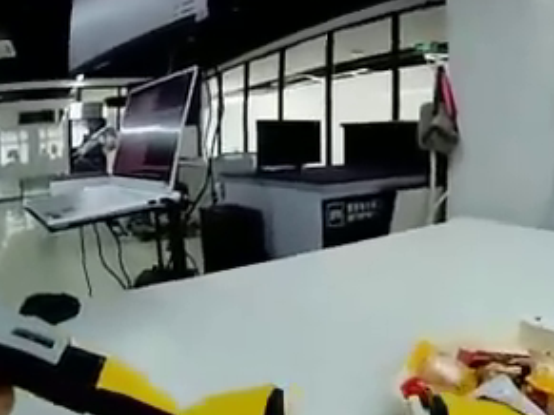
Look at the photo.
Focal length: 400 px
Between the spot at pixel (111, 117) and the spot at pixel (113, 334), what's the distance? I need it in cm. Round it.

568cm

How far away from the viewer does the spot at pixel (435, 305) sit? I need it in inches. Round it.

20in

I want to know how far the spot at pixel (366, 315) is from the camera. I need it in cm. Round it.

50cm

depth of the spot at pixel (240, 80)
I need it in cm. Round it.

561cm

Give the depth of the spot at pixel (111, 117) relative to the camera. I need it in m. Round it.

5.47m

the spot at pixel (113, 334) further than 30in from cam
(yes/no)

no

